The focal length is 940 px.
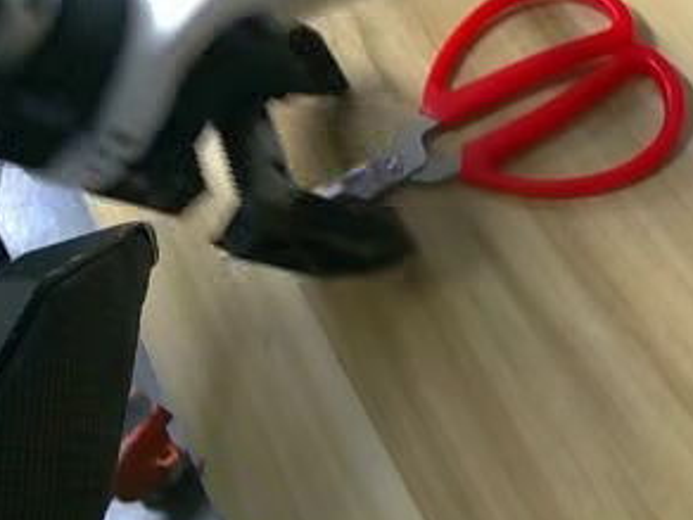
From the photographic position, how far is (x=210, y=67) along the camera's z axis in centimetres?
23.5

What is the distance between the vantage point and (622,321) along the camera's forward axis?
0.293 metres

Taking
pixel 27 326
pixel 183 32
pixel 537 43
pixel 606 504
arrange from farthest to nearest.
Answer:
pixel 537 43, pixel 606 504, pixel 183 32, pixel 27 326

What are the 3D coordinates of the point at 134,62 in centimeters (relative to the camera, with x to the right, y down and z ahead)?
(-5.0, -4.7, 22.0)

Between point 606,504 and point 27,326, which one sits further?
point 606,504

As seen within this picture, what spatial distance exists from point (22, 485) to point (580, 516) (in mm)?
226

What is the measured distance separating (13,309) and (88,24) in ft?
0.499

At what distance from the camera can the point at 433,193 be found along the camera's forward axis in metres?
0.324

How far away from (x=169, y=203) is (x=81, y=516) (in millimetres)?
177

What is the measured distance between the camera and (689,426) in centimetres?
27.7

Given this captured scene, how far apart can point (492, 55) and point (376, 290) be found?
0.332 ft

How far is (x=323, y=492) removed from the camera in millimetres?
291

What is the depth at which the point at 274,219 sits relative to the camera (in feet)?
0.844

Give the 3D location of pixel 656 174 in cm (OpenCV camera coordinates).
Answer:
(10.5, -2.9, 31.1)

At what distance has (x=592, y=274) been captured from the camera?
30.1 cm

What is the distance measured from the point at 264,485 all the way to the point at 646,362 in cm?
12.3

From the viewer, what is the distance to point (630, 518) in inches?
10.64

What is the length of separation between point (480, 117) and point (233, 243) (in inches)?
4.55

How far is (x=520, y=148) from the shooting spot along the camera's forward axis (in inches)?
12.69

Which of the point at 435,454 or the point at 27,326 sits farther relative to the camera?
the point at 435,454

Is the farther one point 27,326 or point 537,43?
point 537,43

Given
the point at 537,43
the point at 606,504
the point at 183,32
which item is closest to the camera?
the point at 183,32

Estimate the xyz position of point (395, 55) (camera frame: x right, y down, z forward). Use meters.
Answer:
(0.019, -0.078, 0.353)
